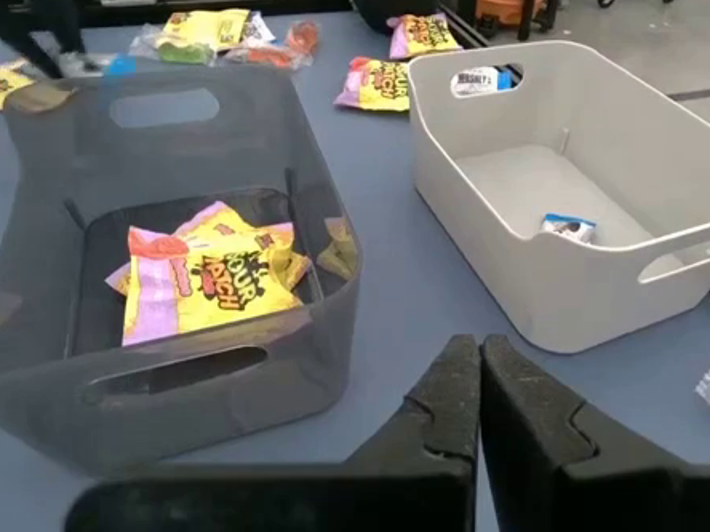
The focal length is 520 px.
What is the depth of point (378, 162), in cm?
37.8
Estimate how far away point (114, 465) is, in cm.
20.2
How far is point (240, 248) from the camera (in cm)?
26.7
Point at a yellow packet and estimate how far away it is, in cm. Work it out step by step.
Pixel: (211, 29)
Opposite edges: (163, 30), (242, 30)
Size in pixels = 242 - 163 = 79 px
True size ≈ 7.3 cm
Depth = focal length * true size / size in pixels = 520 * 7.3 / 79 = 48.1 cm
